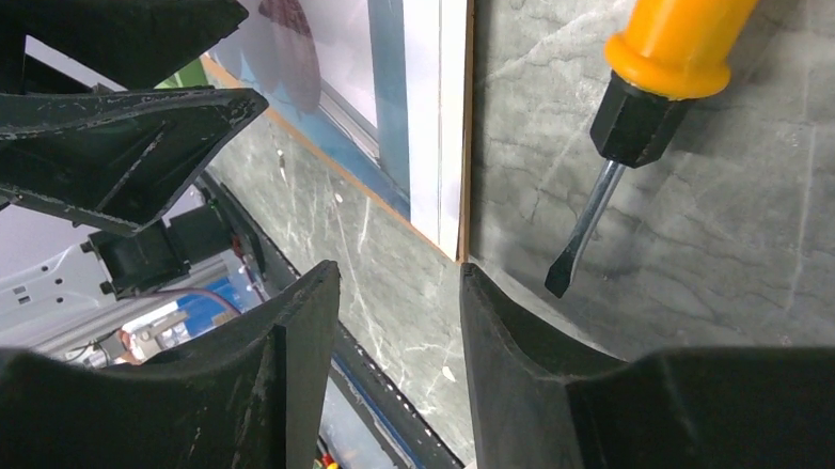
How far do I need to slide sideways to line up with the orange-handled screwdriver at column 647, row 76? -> Just about 4.1 cm to the right.
